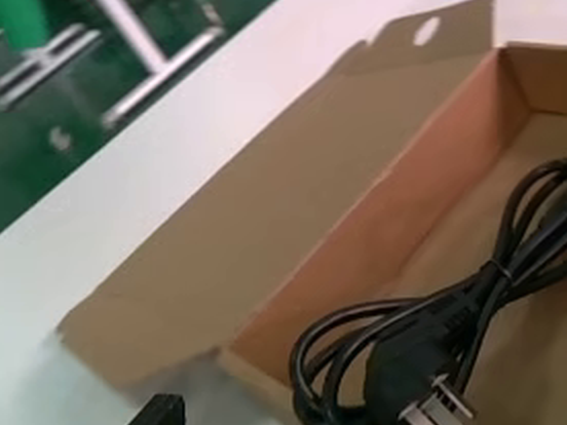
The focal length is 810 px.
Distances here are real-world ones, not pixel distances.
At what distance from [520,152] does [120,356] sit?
0.765 feet

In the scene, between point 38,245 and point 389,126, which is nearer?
point 389,126

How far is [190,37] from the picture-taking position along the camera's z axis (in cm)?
284.5

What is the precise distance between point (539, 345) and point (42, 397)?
295mm

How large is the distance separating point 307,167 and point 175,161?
0.179m

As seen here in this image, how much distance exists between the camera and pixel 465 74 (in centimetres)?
43.0

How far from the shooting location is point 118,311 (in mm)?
476

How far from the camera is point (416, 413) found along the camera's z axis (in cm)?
28.3

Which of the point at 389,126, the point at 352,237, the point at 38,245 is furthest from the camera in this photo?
the point at 38,245

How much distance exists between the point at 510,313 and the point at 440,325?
0.236ft

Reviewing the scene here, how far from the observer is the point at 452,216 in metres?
0.423

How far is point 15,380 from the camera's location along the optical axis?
529mm

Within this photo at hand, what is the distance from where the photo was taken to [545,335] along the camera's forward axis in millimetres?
343

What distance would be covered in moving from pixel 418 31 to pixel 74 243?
28.6 cm

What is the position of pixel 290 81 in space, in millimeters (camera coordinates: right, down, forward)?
(6, -102, 630)

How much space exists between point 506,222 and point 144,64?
249.5 cm

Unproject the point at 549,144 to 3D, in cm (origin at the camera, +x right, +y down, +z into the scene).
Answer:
(14.5, -3.6, 42.6)

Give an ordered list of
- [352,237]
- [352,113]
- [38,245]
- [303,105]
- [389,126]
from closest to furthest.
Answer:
[352,237] < [389,126] < [352,113] < [303,105] < [38,245]

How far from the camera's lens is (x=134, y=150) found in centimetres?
66.9

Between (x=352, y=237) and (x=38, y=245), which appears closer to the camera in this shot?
(x=352, y=237)

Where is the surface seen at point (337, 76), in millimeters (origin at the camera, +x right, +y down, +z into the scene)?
(38, -94, 556)

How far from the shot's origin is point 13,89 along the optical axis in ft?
11.062
